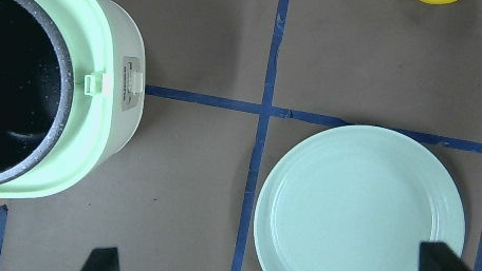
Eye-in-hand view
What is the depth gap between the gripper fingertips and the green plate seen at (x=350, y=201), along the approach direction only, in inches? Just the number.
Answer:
12.6
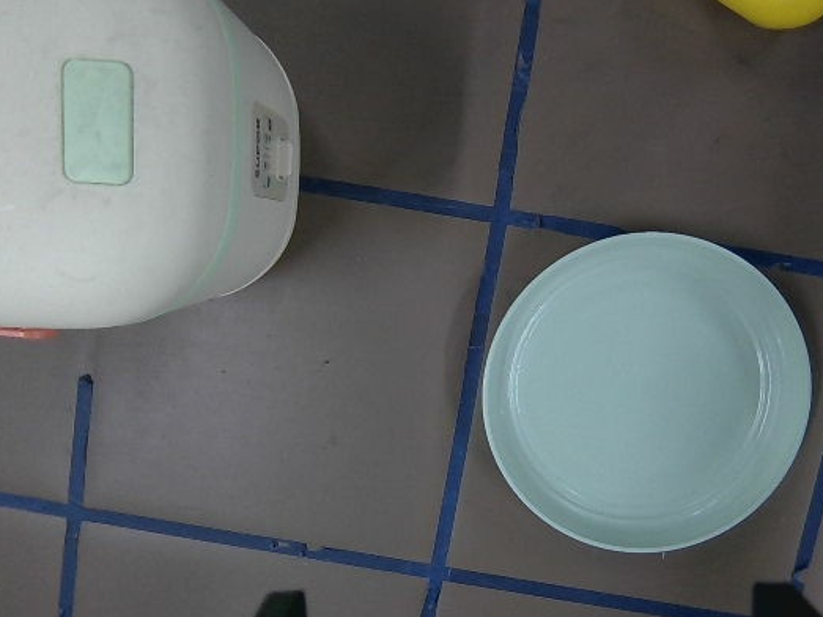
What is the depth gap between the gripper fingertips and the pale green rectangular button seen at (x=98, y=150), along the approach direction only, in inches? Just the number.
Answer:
4.8
